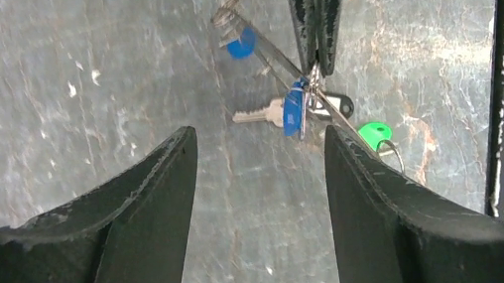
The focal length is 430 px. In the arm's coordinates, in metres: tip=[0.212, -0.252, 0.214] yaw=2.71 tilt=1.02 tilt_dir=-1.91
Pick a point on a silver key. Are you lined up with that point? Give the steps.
Silver key: pixel (271, 114)
Spot straight below the gripper: (297, 138)
Error right in the image ≈ -0.021 m
Error up in the image ≈ 0.019 m
Image right, in the arm's axes = (cos(yaw), sin(yaw)) = (cos(2.71), sin(2.71)) = (-0.908, 0.418)
Image up, in the arm's axes = (-sin(yaw), cos(yaw)) = (-0.418, -0.908)
Move = error right × image right + error up × image up = -0.021 × (-0.908, 0.418) + 0.019 × (-0.418, -0.908) = (0.011, -0.026) m
Goal = tip + move = (0.212, -0.252) + (0.011, -0.026) = (0.223, -0.278) m
Distance to move = √(0.011² + (-0.026)²) = 0.028 m
Lined up (within 0.02 m)? 0.028 ≥ 0.02, so no
